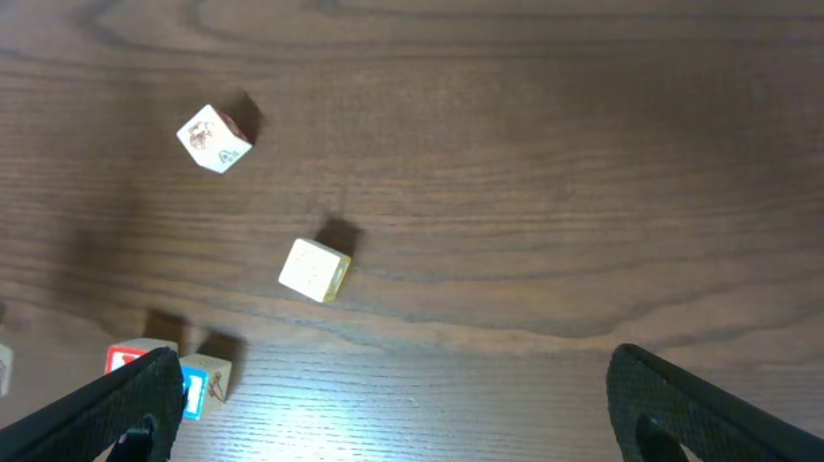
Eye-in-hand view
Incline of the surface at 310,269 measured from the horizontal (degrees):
1
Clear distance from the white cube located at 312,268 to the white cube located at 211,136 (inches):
3
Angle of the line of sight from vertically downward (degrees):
8
